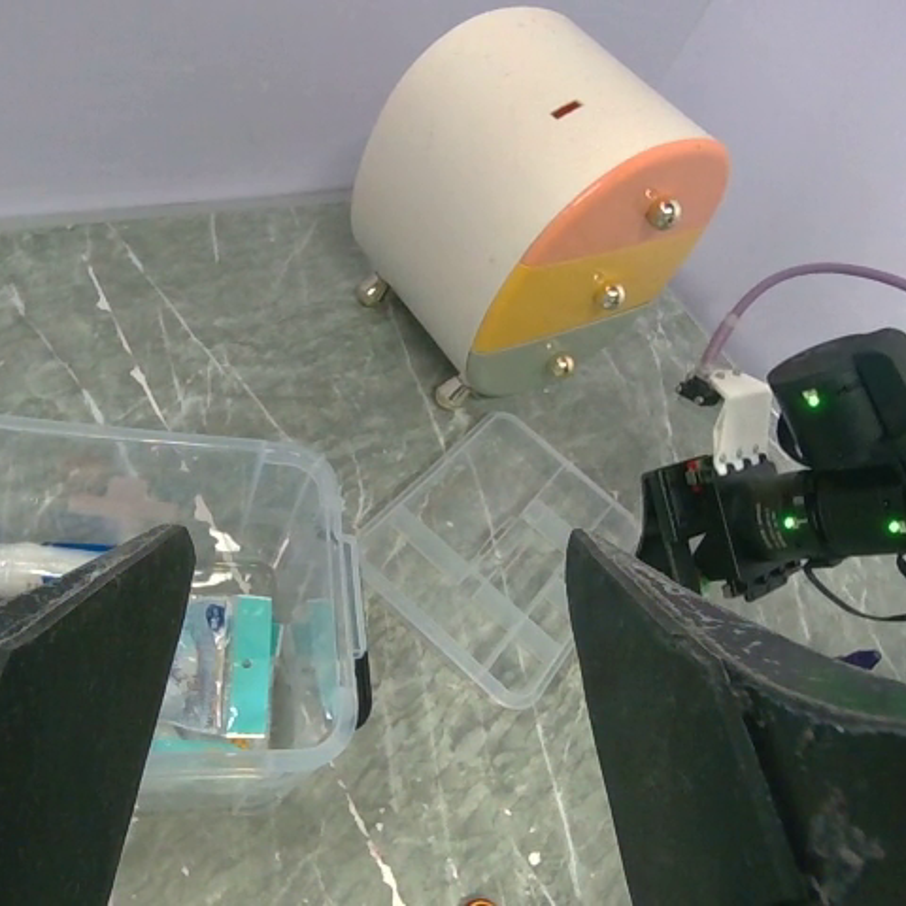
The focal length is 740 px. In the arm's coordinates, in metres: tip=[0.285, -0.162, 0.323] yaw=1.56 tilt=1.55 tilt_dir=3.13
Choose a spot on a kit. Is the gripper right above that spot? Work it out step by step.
Kit: pixel (85, 438)
Where the gripper would land: (216, 850)
Error right in the image ≈ -0.106 m
Error up in the image ≈ 0.154 m
Image right, in the arm's axes = (cos(yaw), sin(yaw)) = (cos(1.56), sin(1.56)) = (0.011, 1.000)
Image up, in the arm's axes = (-sin(yaw), cos(yaw)) = (-1.000, 0.011)
Move = error right × image right + error up × image up = -0.106 × (0.011, 1.000) + 0.154 × (-1.000, 0.011) = (-0.155, -0.104) m
New position = tip + move = (0.285, -0.162) + (-0.155, -0.104) = (0.130, -0.266) m
Length of the move = √((-0.155)² + (-0.104)²) = 0.187 m
Lined up (within 0.02 m)? 0.187 ≥ 0.02, so no
